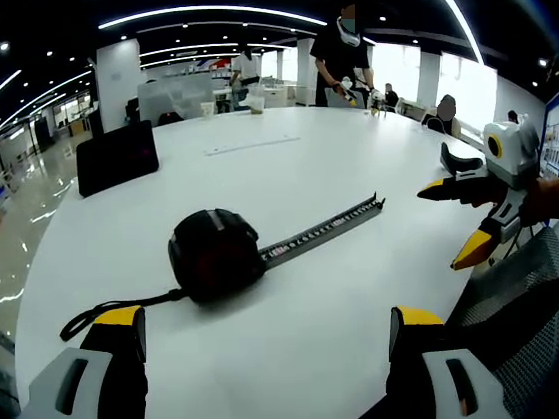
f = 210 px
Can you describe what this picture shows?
An open gripper with yellow tips faces a black tape measure with its blade partly pulled out on a white table, with another gripper at the right and people in a bright office behind.
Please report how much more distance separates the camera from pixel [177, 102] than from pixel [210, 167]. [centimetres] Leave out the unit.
51.6
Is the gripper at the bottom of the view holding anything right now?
No, its jaws are open and empty
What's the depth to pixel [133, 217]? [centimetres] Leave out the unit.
30.2
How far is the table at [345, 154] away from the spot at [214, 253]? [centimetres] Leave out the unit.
49.3
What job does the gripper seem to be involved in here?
Handling a tape measure
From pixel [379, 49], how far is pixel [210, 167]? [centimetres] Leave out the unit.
675.4
